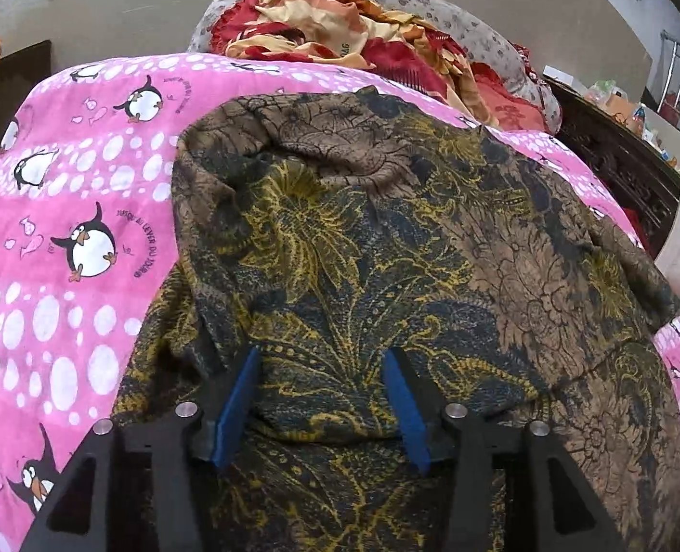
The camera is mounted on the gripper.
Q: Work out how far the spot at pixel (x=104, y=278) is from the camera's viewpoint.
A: 11.6 cm
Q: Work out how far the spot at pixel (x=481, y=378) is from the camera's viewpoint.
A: 12.4 cm
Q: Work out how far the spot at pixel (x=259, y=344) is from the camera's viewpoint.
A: 11.3 cm
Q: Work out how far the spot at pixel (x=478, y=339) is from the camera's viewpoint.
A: 13.7 cm
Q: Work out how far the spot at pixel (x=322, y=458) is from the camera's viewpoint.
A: 9.1 cm
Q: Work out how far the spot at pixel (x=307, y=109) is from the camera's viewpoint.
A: 19.7 cm
